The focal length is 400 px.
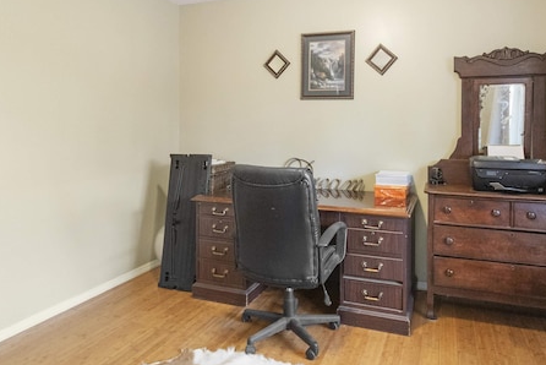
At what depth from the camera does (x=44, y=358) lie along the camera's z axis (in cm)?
229

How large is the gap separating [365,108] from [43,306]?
9.06 ft

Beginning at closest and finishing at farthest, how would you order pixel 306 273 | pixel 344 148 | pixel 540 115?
pixel 306 273
pixel 540 115
pixel 344 148

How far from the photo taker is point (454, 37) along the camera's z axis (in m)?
2.94

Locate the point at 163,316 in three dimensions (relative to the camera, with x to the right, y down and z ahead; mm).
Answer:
(-746, 925, 2775)

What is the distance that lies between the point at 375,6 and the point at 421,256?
2032 mm

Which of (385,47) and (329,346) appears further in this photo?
(385,47)

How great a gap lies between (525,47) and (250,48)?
2.22m

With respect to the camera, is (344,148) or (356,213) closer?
(356,213)

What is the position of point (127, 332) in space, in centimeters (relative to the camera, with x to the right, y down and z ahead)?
(-91, 95, 256)

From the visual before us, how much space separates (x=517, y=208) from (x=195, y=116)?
9.45ft

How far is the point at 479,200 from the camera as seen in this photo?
95.3 inches

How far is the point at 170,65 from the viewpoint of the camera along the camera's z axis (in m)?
3.90

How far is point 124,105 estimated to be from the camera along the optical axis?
3.42 meters

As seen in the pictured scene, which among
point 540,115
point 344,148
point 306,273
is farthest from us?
point 344,148

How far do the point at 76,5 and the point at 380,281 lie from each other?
284 cm

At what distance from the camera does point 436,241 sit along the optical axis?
255 cm

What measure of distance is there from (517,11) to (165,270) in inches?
131

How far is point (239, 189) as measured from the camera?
224 cm

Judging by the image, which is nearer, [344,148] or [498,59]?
[498,59]

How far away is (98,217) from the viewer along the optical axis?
10.6 feet

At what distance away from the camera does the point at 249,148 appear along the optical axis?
3709 mm

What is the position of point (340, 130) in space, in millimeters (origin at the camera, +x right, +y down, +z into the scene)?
(579, -435, 3333)
